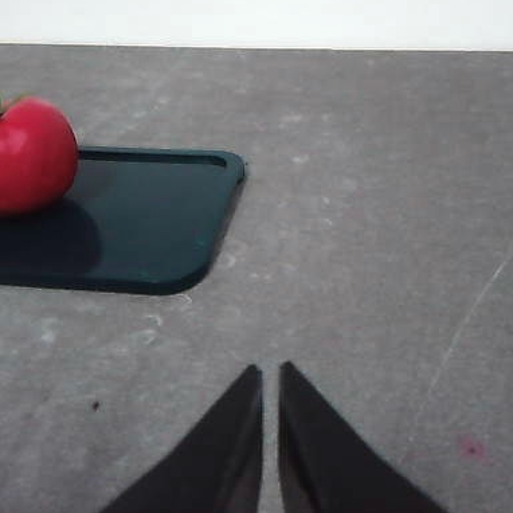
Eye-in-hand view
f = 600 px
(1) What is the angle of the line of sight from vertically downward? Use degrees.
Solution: 54
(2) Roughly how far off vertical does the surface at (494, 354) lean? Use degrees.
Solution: 90
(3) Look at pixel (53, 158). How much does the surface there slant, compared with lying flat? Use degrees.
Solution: 81
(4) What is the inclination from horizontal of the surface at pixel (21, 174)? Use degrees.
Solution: 82
